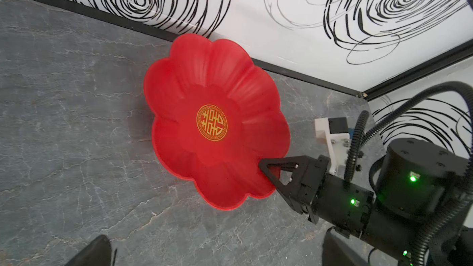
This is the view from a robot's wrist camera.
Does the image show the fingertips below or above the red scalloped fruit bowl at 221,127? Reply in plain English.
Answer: In the image, the fingertips are below the red scalloped fruit bowl at 221,127.
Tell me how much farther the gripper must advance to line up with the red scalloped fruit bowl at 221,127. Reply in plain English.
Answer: Along the gripper's pointing direction, the red scalloped fruit bowl at 221,127 lies ahead of the fingertips by 27.4 cm.
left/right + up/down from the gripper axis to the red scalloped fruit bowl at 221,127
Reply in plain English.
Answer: To line the gripper up with the red scalloped fruit bowl at 221,127 in its own frame, it should move 0.7 cm right and 10.5 cm down.
